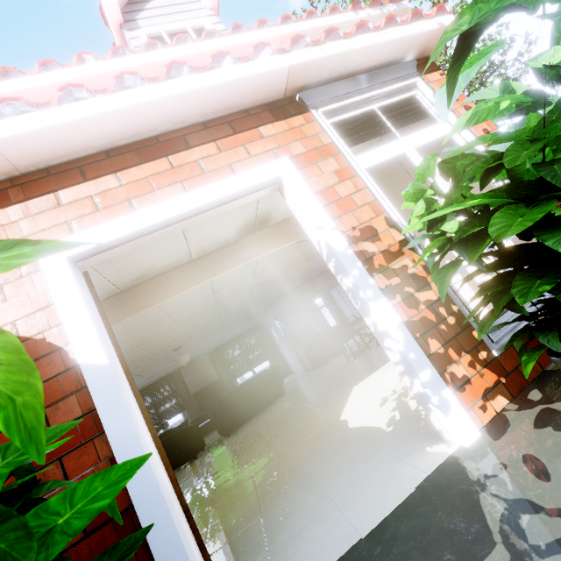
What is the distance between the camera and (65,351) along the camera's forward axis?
152cm

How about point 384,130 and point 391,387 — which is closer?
point 384,130

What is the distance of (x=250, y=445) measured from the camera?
467 centimetres

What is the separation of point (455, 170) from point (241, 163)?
1.41 meters

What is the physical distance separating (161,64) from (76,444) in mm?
5323

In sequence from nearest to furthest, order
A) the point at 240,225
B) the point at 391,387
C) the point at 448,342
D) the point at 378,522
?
the point at 378,522, the point at 448,342, the point at 391,387, the point at 240,225

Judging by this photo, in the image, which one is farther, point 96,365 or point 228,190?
point 228,190

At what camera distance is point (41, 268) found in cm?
165

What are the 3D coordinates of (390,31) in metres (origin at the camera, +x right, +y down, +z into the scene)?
(0.98, -2.22, 2.51)

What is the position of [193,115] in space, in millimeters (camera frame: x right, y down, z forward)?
(-652, -1236, 2098)

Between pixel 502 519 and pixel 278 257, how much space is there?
17.4ft

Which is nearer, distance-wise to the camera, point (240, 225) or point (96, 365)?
point (96, 365)

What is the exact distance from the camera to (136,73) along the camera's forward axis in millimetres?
1816

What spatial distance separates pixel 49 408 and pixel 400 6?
873cm

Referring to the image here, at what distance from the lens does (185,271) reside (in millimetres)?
3939

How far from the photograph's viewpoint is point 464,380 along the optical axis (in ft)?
5.90

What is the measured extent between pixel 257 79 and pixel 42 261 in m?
1.92

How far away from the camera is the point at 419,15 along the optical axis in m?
2.66

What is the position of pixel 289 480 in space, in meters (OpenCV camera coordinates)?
(0.08, 1.82, 2.55)

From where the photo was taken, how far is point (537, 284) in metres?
1.07

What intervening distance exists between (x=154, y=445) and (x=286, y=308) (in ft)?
28.3

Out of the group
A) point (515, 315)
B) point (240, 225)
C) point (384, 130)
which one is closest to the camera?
point (515, 315)

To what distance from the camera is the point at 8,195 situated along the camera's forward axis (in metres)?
1.77
